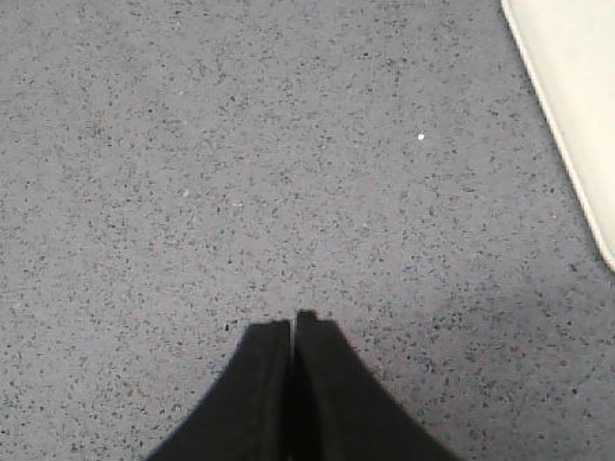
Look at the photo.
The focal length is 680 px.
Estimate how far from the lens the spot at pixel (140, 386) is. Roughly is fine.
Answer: roughly 37 cm
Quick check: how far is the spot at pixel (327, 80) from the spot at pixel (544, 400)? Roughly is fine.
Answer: roughly 22 cm
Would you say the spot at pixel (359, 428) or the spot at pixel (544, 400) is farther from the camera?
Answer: the spot at pixel (544, 400)
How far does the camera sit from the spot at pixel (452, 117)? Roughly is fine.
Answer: roughly 40 cm
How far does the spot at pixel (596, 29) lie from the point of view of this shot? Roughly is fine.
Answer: roughly 40 cm
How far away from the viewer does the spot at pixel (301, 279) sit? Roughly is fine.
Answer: roughly 38 cm
